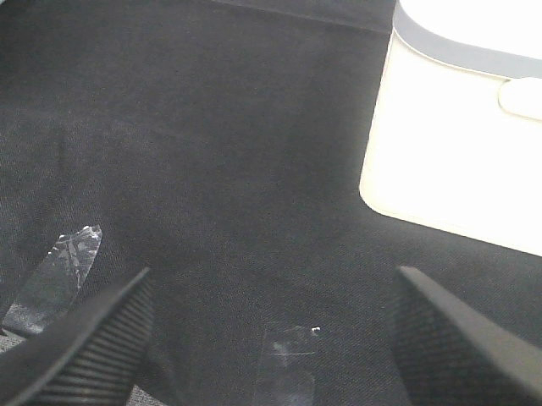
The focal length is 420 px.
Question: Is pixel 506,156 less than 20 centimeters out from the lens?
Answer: No.

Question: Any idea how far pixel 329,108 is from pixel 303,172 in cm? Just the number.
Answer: 12.0

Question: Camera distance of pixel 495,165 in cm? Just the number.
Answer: 34.3

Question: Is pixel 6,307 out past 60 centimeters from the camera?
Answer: No.

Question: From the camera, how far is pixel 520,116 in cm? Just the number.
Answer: 29.9

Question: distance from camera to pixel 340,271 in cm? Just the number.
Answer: 40.2

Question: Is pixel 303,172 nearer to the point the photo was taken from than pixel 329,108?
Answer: Yes.

